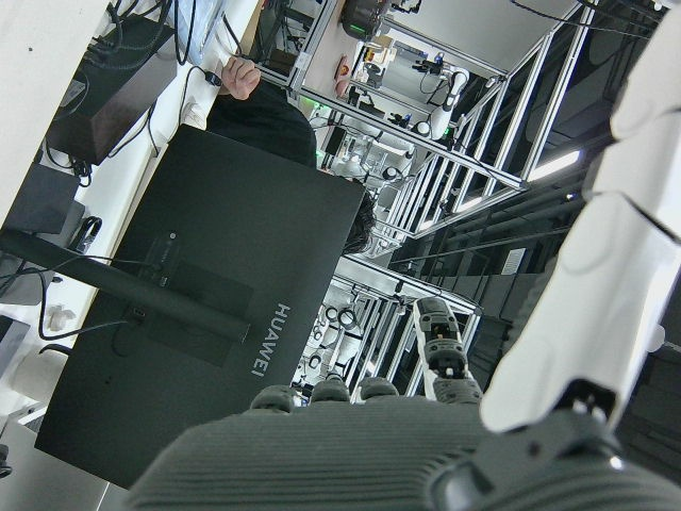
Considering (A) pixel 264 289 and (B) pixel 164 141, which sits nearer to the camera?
(A) pixel 264 289

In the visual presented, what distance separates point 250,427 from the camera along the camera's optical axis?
0.092 m

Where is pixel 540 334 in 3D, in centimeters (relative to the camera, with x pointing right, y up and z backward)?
(3.4, -1.3, -8.4)

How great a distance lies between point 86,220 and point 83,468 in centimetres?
38.1

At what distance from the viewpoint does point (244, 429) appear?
0.299 ft

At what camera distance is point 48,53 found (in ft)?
1.529

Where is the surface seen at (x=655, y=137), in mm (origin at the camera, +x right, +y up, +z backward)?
(53, 20, -83)

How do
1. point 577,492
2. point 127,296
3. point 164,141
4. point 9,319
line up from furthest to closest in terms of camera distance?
point 164,141, point 9,319, point 127,296, point 577,492

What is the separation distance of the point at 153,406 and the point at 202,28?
642mm

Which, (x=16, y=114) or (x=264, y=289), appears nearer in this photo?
(x=16, y=114)

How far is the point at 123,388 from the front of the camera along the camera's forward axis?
70.6cm

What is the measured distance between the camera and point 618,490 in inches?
2.63

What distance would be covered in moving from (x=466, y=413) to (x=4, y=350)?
798 millimetres

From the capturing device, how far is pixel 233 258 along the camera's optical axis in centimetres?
73.2

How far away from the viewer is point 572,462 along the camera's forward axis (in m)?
0.069

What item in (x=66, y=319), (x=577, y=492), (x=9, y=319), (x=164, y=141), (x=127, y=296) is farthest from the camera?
(x=164, y=141)

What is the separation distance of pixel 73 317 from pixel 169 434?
348 mm

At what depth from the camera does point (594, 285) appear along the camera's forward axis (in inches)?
3.11

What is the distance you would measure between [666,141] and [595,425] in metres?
0.048

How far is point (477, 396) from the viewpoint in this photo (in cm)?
17.0

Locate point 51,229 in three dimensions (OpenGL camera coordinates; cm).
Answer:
(-38.6, 3.9, -65.5)

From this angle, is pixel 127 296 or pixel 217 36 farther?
pixel 217 36

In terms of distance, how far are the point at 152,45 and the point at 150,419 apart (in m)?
0.524
